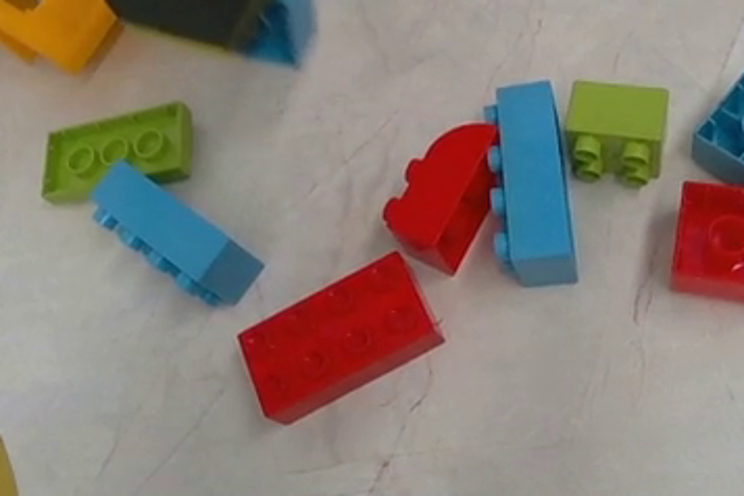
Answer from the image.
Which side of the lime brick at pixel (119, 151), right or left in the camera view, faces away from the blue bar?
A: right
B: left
B: left
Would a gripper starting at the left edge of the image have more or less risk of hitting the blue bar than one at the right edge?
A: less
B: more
A: less
